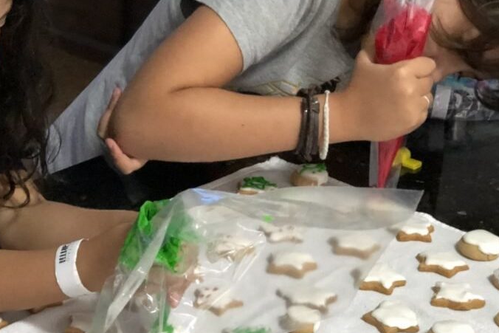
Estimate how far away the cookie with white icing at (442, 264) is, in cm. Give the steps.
Endpoints: (416, 256), (468, 269)
Real span ~ 5.6 cm
Span in pixels = sqrt((468 - 416)**2 + (269 - 256)**2) = 54 px
Focal length ~ 850 px
Depth = focal length * real span / span in pixels = 850 * 5.6 / 54 = 88.1 cm
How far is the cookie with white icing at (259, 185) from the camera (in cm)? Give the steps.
Endpoints: (238, 187), (276, 186)
Real span ~ 4.7 cm
Span in pixels = sqrt((276 - 238)**2 + (187 - 186)**2) = 38 px
Depth = focal length * real span / span in pixels = 850 * 4.7 / 38 = 105.1 cm
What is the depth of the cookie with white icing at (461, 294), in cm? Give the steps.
Endpoints: (432, 296), (485, 301)
Real span ~ 5.3 cm
Span in pixels = sqrt((485 - 432)**2 + (301 - 296)**2) = 53 px
Depth = focal length * real span / span in pixels = 850 * 5.3 / 53 = 85.0 cm
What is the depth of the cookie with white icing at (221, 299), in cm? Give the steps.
Endpoints: (194, 302), (243, 302)
Real span ~ 4.0 cm
Span in pixels = 243 - 194 = 49 px
Depth = focal length * real span / span in pixels = 850 * 4.0 / 49 = 69.4 cm
